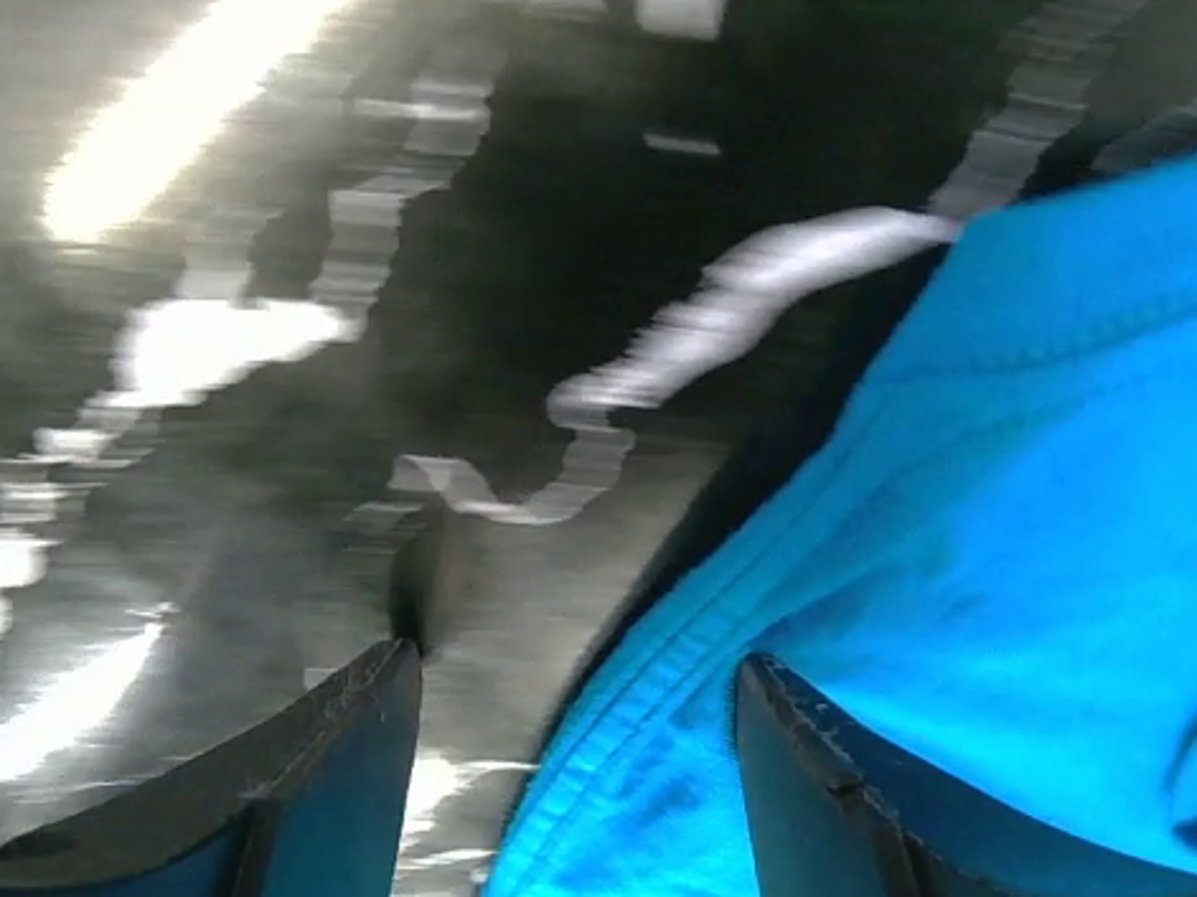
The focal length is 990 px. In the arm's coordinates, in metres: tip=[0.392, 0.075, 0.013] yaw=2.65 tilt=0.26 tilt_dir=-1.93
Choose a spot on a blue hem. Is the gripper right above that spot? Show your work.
Blue hem: pixel (608, 761)
Spot straight below the gripper: (574, 649)
Error right in the picture ≈ 0.006 m
Error up in the picture ≈ -0.020 m
Picture right, in the arm's axes = (cos(yaw), sin(yaw)) = (cos(2.65), sin(2.65)) = (-0.882, 0.472)
Picture up, in the arm's axes = (-sin(yaw), cos(yaw)) = (-0.472, -0.882)
Move = error right × picture right + error up × picture up = 0.006 × (-0.882, 0.472) + (-0.020) × (-0.472, -0.882) = (0.004, 0.020) m
New position = tip + move = (0.392, 0.075) + (0.004, 0.020) = (0.396, 0.095) m
Distance to move = √(0.004² + 0.020²) = 0.02040 m
Lined up (within 0.02 m)? 0.02040 ≥ 0.02, so no
